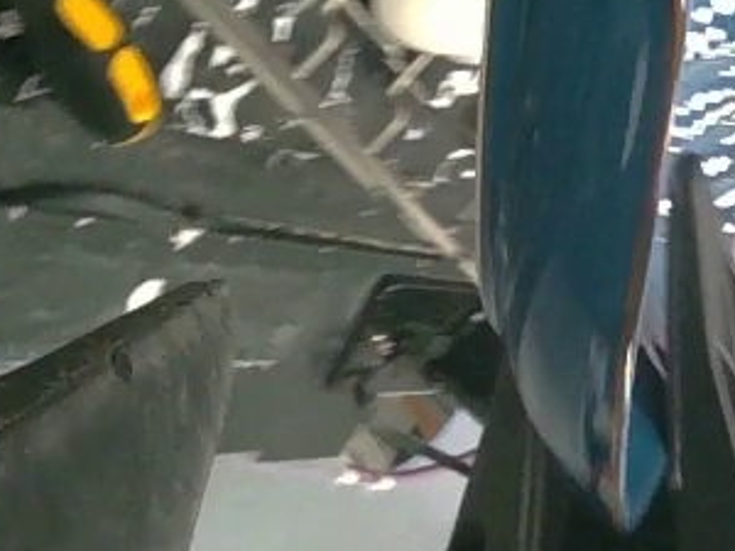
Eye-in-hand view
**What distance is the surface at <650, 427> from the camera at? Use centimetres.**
The depth is 19.8 centimetres.

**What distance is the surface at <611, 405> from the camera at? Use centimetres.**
The depth is 14.6 centimetres.

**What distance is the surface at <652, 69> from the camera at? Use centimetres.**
The depth is 12.1 centimetres.

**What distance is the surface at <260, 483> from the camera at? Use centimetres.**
The depth is 58.1 centimetres.

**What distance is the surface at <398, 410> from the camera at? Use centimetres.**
The depth is 61.7 centimetres.

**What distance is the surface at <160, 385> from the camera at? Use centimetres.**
The depth is 13.2 centimetres.

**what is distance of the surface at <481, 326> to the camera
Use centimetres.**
Roughly 60.6 centimetres.

